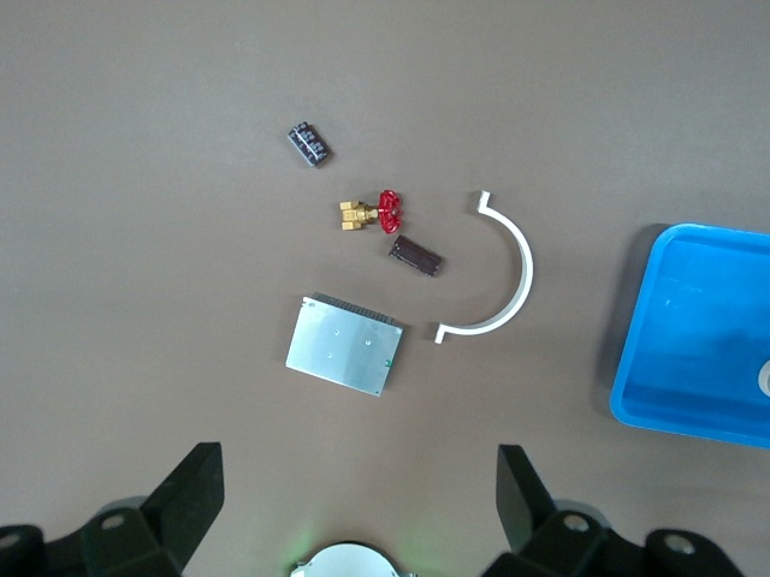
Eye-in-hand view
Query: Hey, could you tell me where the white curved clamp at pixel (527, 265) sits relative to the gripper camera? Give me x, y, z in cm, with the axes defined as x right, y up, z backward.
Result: 16.9, 3.5, -56.8
